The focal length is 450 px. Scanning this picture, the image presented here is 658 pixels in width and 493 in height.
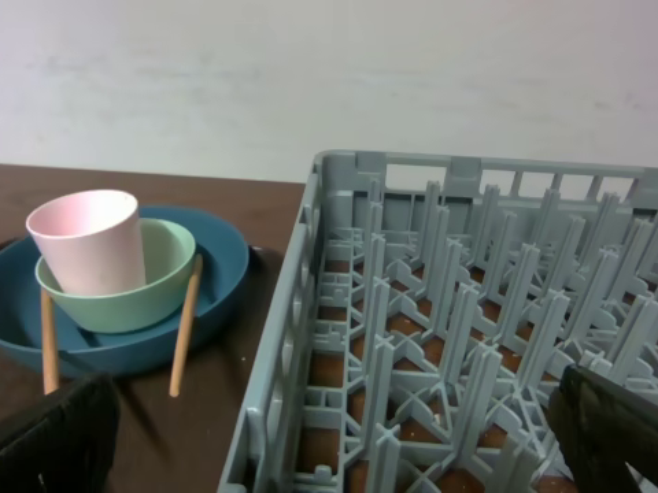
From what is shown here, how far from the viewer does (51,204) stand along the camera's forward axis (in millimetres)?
332

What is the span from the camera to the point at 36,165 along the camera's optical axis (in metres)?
0.638

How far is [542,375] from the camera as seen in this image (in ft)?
1.015

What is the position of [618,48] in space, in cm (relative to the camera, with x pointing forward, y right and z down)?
(52.3, 34.5, -23.6)

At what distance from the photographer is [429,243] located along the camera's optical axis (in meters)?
0.429

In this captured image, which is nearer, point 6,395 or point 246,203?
point 6,395

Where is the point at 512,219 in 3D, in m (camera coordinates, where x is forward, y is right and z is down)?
(0.372, 0.154, -0.022)

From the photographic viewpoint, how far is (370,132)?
0.585 m

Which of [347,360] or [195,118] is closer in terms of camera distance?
[347,360]

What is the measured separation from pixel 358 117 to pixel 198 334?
0.371 metres

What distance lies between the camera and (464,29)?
0.521 meters

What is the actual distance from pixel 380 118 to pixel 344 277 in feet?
0.858

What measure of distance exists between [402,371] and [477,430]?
2.67 inches

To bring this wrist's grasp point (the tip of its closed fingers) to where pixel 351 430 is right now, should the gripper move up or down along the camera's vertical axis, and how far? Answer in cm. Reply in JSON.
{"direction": "down", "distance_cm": 7.8}

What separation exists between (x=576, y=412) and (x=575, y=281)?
1.188ft

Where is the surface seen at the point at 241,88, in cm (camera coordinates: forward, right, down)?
(56.6, -11.1, -20.2)

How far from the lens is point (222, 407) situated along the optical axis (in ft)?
0.965

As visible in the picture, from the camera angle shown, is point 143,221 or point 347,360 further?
point 143,221

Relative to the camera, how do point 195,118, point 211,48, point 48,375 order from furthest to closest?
1. point 195,118
2. point 211,48
3. point 48,375

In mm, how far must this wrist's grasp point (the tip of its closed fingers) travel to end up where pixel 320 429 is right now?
199

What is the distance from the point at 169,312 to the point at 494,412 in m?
0.242

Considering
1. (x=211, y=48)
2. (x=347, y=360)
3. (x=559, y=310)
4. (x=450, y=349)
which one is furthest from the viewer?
(x=211, y=48)

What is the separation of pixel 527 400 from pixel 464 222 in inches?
8.45

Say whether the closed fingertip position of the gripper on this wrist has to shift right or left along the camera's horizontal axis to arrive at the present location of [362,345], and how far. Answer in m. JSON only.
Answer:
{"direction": "right", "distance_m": 0.026}

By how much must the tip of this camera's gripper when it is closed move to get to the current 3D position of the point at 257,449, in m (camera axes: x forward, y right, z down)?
(0.080, -0.028, 0.046)

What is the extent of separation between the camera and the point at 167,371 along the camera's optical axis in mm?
317

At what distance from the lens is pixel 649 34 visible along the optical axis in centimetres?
51.5
